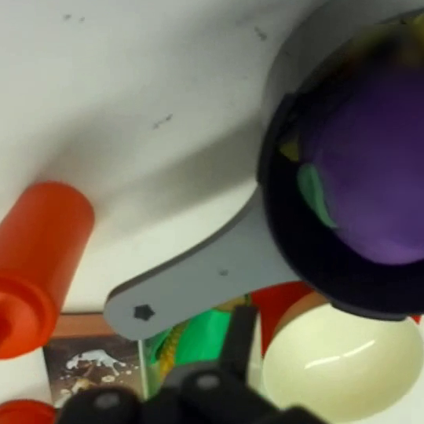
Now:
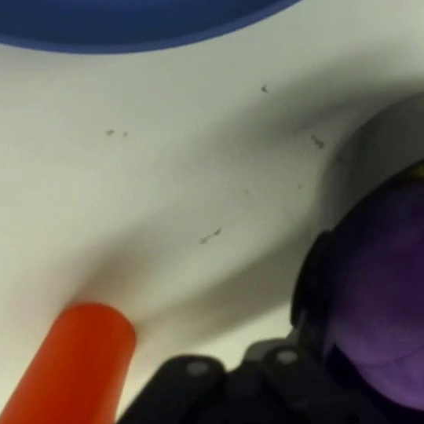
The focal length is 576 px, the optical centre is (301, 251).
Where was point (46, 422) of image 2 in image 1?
[12, 264]
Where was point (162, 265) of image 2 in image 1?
[118, 148]
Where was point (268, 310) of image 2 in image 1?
[217, 194]
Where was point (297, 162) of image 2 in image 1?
[241, 54]
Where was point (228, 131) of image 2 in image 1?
[178, 21]
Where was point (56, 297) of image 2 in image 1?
[21, 175]
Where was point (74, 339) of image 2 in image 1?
[38, 209]
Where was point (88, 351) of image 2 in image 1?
[50, 218]
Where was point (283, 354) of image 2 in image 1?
on the gripper
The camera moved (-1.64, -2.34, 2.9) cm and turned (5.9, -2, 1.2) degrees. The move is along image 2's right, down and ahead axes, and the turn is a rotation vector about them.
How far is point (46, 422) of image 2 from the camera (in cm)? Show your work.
Same point in image 1: (12, 264)
Lens distortion: small
Corrected for the turn = (12, 264) rotated by (-5.9, 2, -1.2) degrees = (35, 329)
Parallax in y = 329 - 422 = -93 px
Pixels from centre = 329 - 251 = 78 px
Depth = (focal length * move down - pixels from centre * move ahead) / parallax = (576 * (-2.34) - 78 * 2.9) / (-93) = (-1347.84 - 226.2) / (-93) = -1574.04 / (-93) = 16.9 cm
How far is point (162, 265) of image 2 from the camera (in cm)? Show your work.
Same point in image 1: (118, 148)
Lens distortion: small
Corrected for the turn = (118, 148) rotated by (-5.9, 2, -1.2) degrees = (141, 213)
Parallax in y = 213 - 265 = -52 px
Pixels from centre = 213 - 251 = -38 px
Depth = (focal length * move down - pixels from centre * move ahead) / parallax = (576 * (-2.34) - (-38) * 2.9) / (-52) = (-1347.84 - (-110.2)) / (-52) = -1237.64 / (-52) = 23.8 cm
